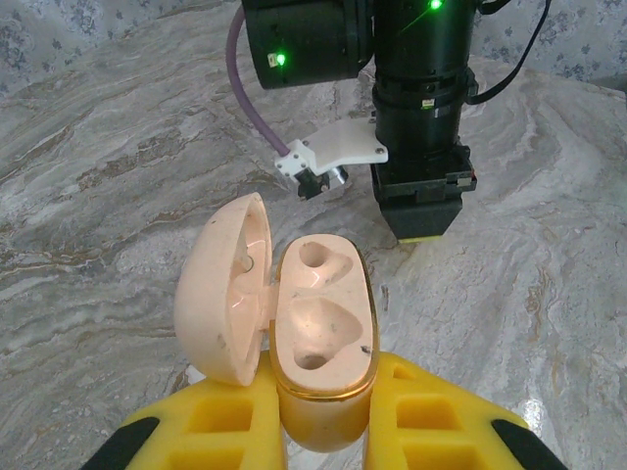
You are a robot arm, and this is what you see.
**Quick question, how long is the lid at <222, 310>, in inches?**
1.5 inches

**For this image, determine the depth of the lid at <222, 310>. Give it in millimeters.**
66 millimeters

